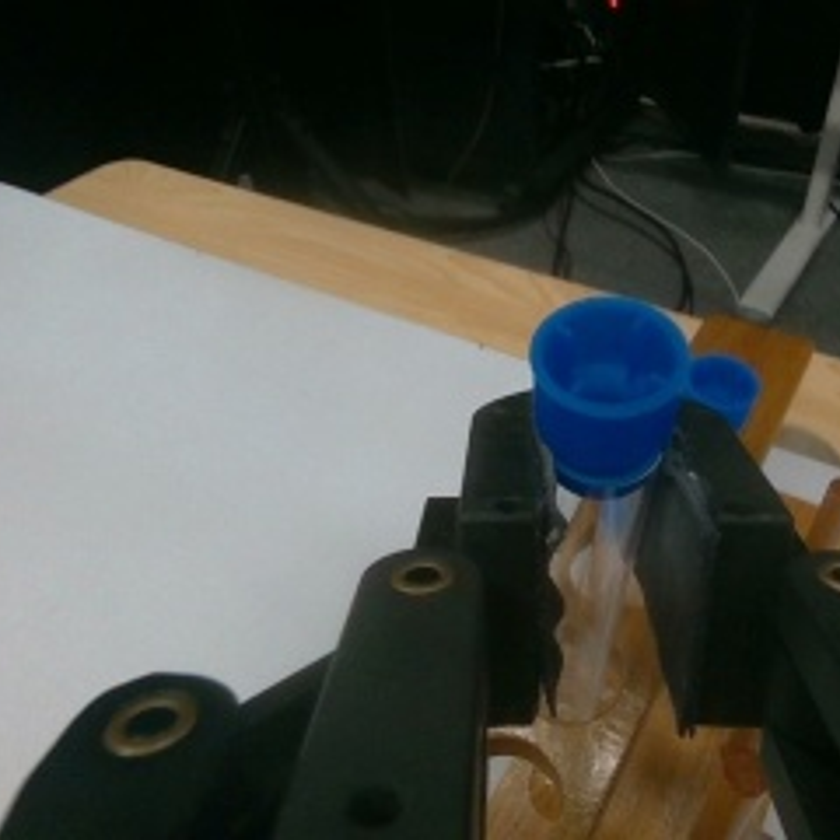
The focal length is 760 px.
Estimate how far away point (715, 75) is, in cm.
152.5
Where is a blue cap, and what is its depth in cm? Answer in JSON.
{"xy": [607, 351], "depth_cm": 7.2}
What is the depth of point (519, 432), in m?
0.084
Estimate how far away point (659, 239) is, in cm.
165.2
